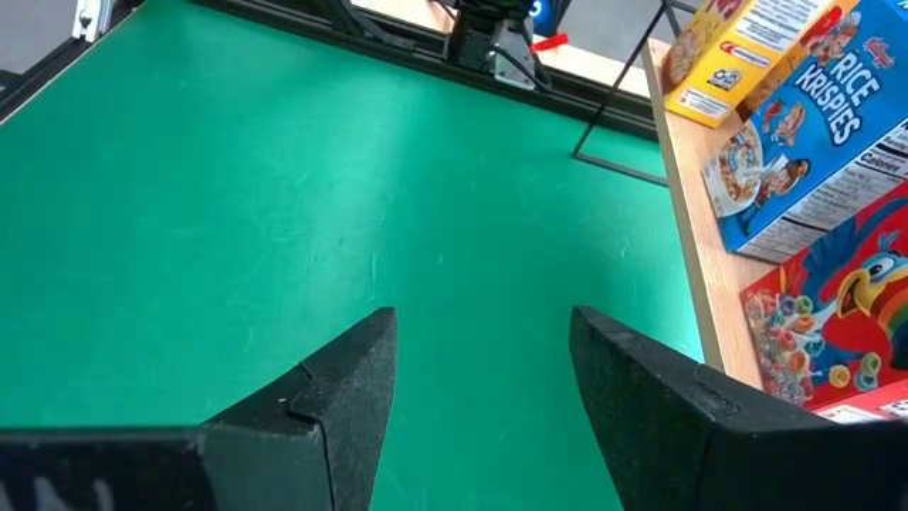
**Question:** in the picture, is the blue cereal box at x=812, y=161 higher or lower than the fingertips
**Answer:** In the picture, the blue cereal box at x=812, y=161 appears higher than the fingertips.

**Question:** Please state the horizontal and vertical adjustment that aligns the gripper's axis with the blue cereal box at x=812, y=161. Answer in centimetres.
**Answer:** Move 16.7 cm right and 2.0 cm up.

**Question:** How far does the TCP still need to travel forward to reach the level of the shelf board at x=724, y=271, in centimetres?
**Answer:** 14.0 cm from the fingertips.

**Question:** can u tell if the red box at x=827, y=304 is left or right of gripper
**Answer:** From what I can see, right.

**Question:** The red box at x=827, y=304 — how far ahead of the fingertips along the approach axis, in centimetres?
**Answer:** About 8.0 cm.

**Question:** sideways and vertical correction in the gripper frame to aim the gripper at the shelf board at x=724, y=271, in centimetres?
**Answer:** Move the gripper 14.2 cm right and 4.3 cm down.

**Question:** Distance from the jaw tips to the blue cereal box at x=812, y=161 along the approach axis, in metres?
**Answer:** Around 0.131 m forward.

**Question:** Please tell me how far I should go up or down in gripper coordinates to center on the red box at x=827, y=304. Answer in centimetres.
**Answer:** In the tool frame, the vertical correction needed to align with the red box at x=827, y=304 is 3.3 cm down.

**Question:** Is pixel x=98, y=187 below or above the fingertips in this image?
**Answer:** In the image, pixel x=98, y=187 is above the fingertips.

